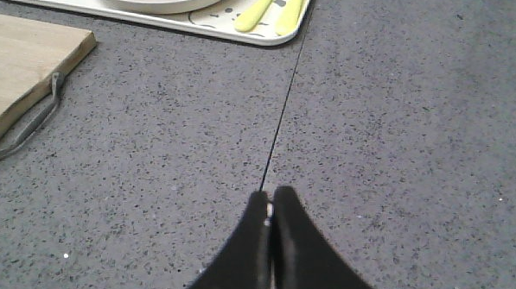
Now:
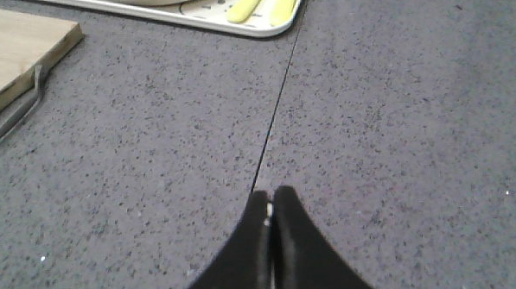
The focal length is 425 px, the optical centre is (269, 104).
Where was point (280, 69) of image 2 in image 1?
[286, 77]
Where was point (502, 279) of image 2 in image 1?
[493, 281]
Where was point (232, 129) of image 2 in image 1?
[240, 136]
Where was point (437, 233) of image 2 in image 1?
[433, 237]
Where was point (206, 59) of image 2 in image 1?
[214, 66]
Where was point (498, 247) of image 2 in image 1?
[490, 250]
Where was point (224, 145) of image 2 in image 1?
[232, 151]
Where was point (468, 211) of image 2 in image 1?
[462, 217]
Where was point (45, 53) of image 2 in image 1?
[61, 61]
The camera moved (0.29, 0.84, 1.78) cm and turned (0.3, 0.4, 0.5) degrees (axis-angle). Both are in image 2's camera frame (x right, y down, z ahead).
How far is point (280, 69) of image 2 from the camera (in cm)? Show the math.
Same point in image 1: (286, 77)
Lens distortion: small
With the camera's turn undone = (286, 77) rotated by (-0.3, -0.4, -0.5) degrees = (283, 79)
Parallax in y = 79 − 69 = 10 px
Pixels from centre = 79 − 104 = -25 px
Depth = (focal length × move down − pixels from centre × move ahead) / parallax = (425 × 0.84 − (-25) × 1.78) / 10 = (357 − (-44.5)) / 10 = 401.5 / 10 = 40.1 cm
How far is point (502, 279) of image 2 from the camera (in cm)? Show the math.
Same point in image 1: (493, 281)
Lens distortion: small
With the camera's turn undone = (493, 281) rotated by (-0.3, -0.4, -0.5) degrees = (491, 281)
Parallax in x = 491 − 502 = -11 px
Pixels from centre = 491 − 269 = 222 px
Depth = (focal length × move right − pixels from centre × move ahead) / parallax = (425 × 0.29 − 222 × 1.78) / (-11) = (123.25 − 395.16) / (-11) = -271.91 / (-11) = 24.7 cm
